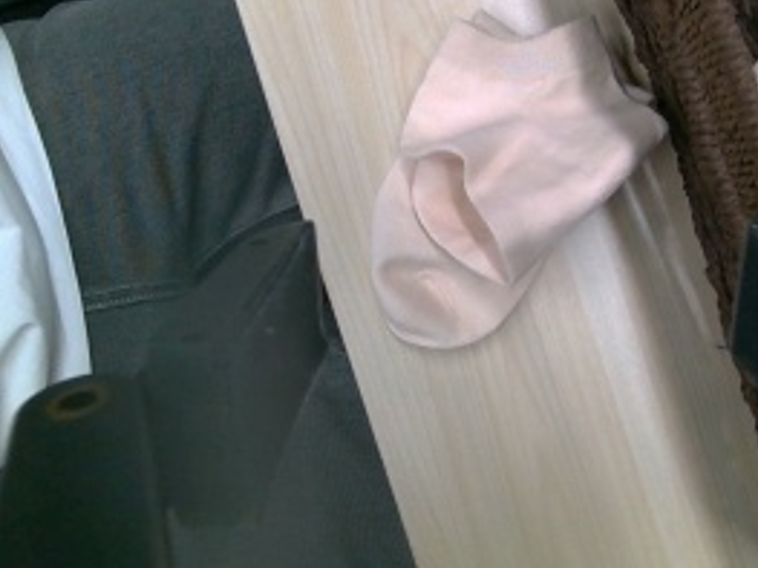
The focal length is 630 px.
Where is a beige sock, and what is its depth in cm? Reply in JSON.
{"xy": [528, 136], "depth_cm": 25.2}
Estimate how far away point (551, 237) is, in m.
0.235
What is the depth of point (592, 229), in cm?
27.8
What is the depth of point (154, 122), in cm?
37.4
